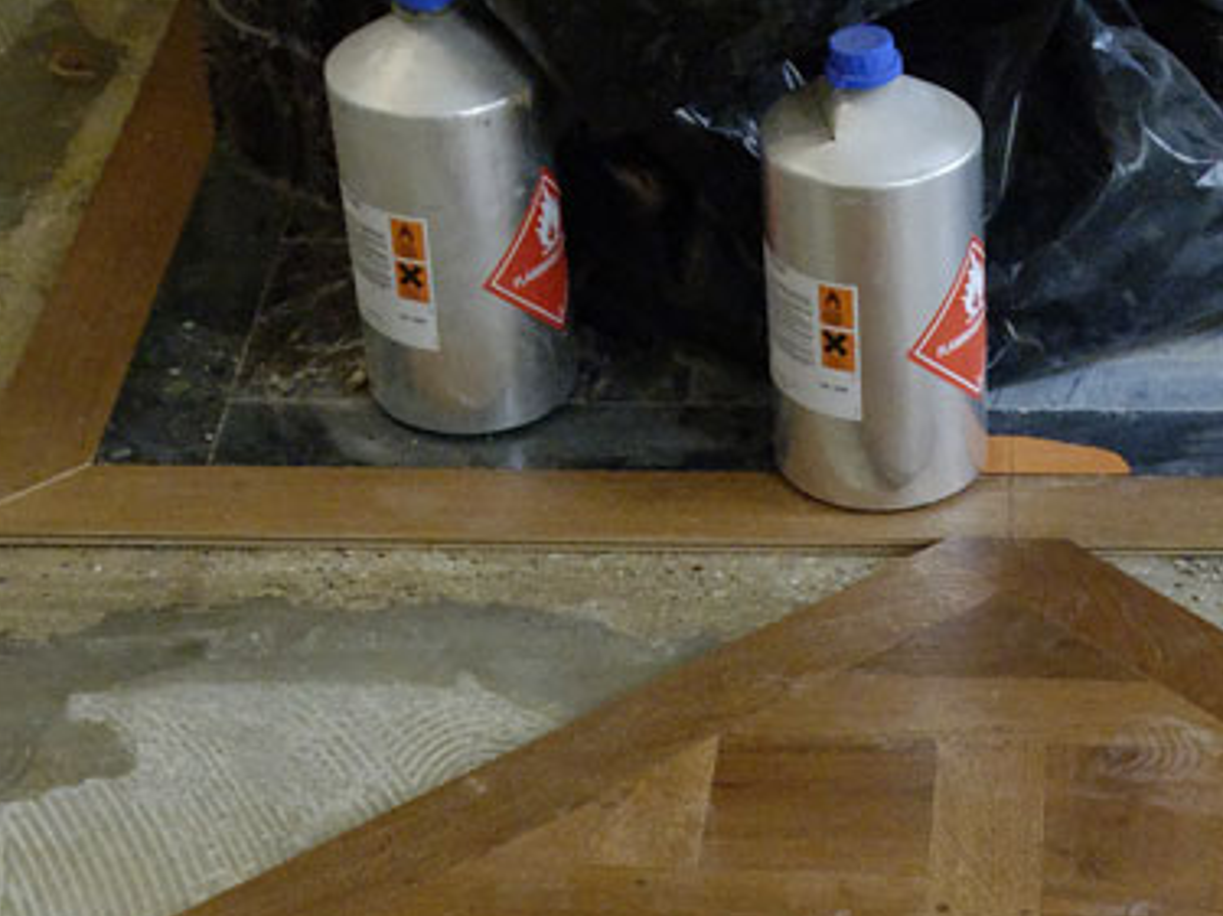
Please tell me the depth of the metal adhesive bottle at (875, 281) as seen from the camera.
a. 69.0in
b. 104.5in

b.

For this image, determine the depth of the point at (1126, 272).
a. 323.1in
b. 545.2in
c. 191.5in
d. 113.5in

d.

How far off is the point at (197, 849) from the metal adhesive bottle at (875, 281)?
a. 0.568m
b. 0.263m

a.

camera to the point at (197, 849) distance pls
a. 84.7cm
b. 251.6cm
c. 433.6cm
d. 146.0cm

b.

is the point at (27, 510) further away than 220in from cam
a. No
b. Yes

a.

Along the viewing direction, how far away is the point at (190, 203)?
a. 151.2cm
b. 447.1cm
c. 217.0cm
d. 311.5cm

d.

